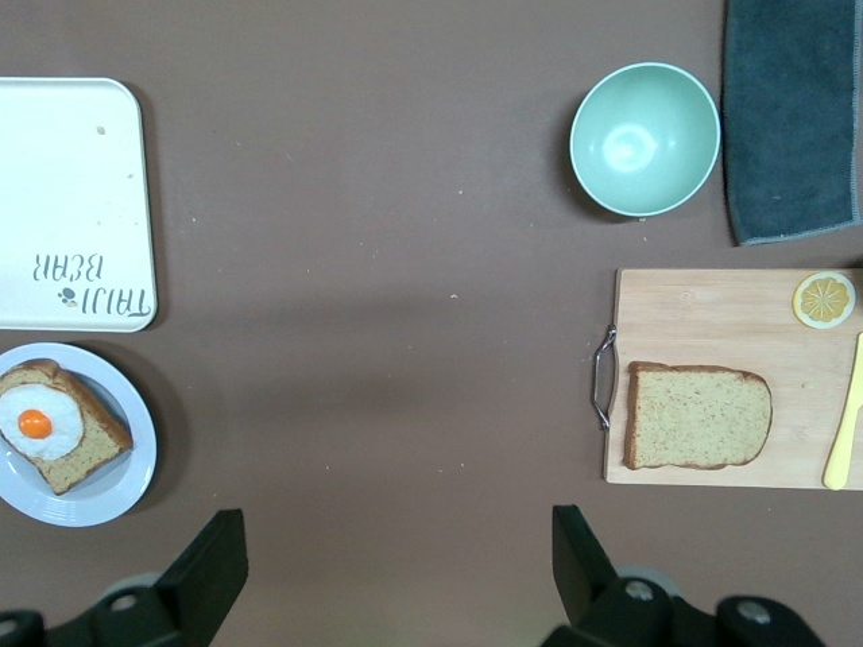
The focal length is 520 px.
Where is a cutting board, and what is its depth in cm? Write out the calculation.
Pixel: (723, 317)
Edges: (731, 486), (737, 270)
Apparent size = √((737 - 731)² + (486 - 270)²) = 216 px
Real size ≈ 23.7 cm
Depth = focal length × real size / apparent size = 520 × 23.7 / 216 = 57.1 cm
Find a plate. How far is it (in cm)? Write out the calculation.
Pixel: (76, 241)
Edges: (78, 78), (78, 329)
Apparent size = 329 - 78 = 251 px
Real size ≈ 26.7 cm
Depth = focal length × real size / apparent size = 520 × 26.7 / 251 = 55.3 cm
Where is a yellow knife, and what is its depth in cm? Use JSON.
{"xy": [838, 468], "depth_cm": 55.5}
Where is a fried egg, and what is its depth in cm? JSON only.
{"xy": [41, 418], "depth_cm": 56.0}
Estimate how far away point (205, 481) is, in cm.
61.5
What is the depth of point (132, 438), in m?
0.582
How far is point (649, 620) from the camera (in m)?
0.095
